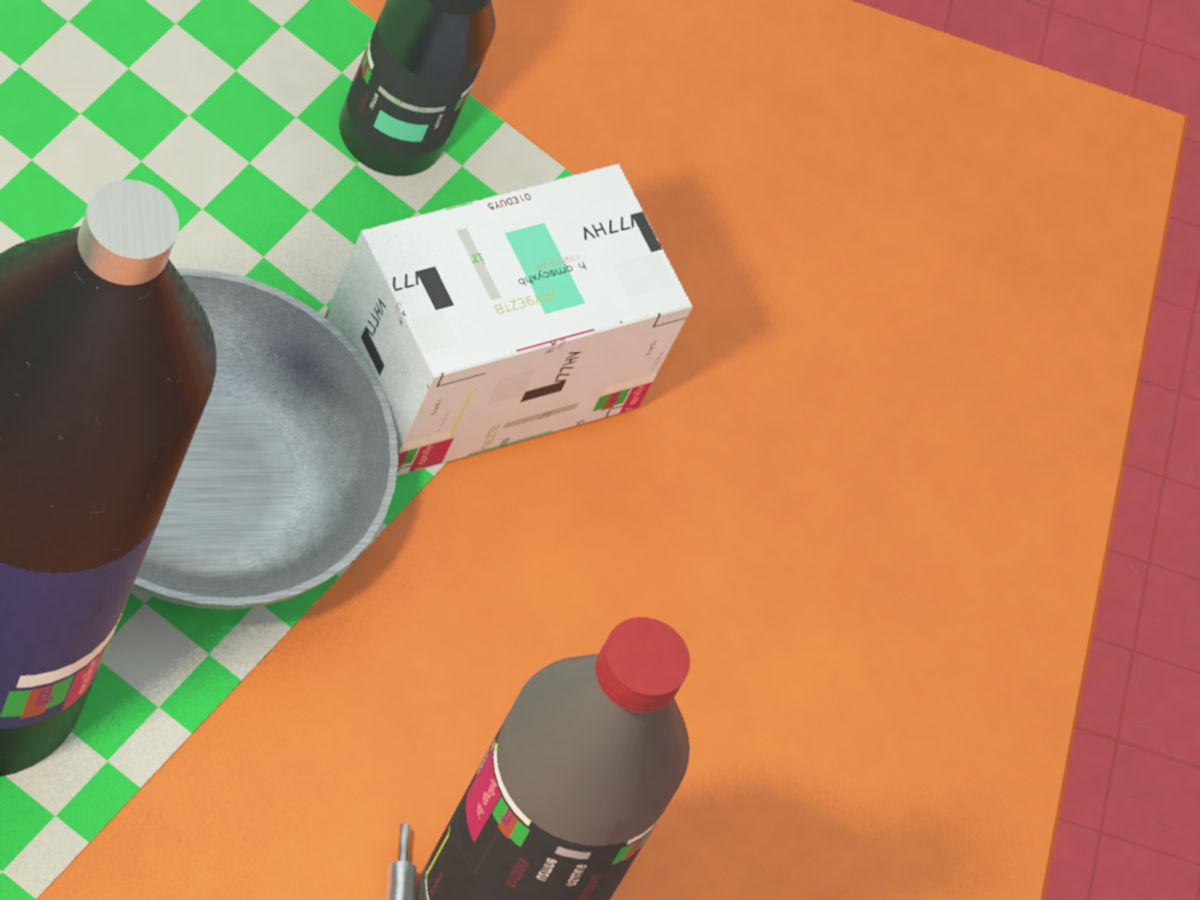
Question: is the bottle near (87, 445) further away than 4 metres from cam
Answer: no

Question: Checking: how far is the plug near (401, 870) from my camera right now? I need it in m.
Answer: approximately 2.01 metres

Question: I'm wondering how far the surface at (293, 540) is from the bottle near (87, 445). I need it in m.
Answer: approximately 0.28 metres

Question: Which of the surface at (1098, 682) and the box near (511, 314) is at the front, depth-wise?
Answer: the box near (511, 314)

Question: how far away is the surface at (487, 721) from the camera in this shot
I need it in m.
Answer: approximately 2.06 metres

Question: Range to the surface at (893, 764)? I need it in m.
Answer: approximately 2.10 metres

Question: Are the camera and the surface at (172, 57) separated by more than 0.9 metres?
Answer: yes

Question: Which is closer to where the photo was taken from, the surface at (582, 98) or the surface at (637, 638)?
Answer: the surface at (637, 638)

